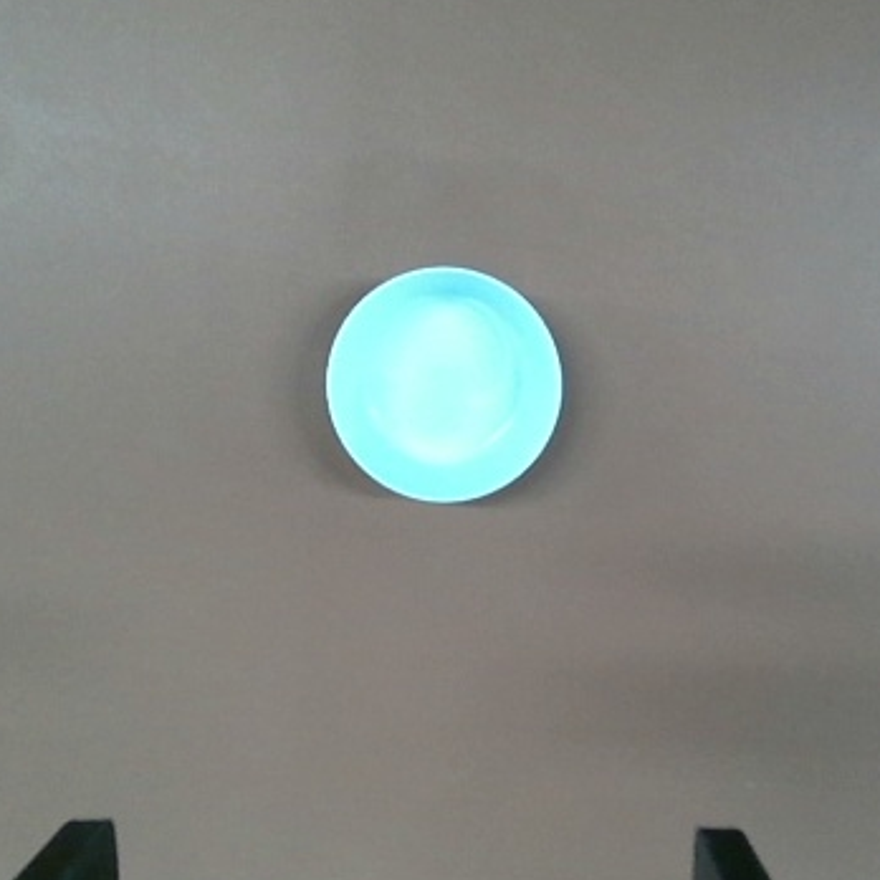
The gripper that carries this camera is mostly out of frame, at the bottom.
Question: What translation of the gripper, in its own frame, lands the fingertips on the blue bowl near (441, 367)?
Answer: 6 mm left, 84 mm up, 374 mm forward.

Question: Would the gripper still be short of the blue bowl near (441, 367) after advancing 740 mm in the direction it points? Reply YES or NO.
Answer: NO.

